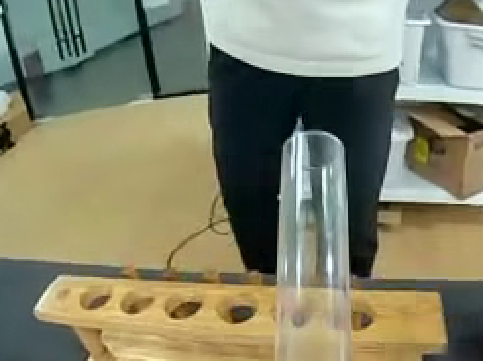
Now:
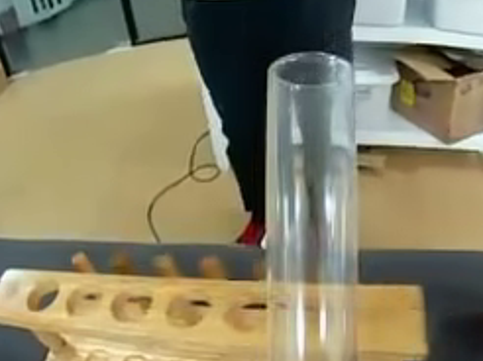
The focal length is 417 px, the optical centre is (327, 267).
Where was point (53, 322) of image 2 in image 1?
[108, 319]
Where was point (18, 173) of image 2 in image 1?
[40, 215]
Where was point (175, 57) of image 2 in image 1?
[195, 112]
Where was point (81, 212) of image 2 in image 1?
[102, 258]
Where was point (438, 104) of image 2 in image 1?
[452, 161]
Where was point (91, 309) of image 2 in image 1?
[144, 309]
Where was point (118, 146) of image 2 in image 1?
[140, 196]
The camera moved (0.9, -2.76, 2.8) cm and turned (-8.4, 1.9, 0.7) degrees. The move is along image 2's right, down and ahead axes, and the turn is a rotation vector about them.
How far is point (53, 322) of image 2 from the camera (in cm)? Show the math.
Match in image 1: (108, 319)
Lens distortion: too large to triangulate
Estimated depth ≈ 17.7 cm
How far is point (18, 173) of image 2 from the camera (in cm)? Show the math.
Match in image 1: (40, 215)
Lens distortion: too large to triangulate
Estimated depth ≈ 173.6 cm
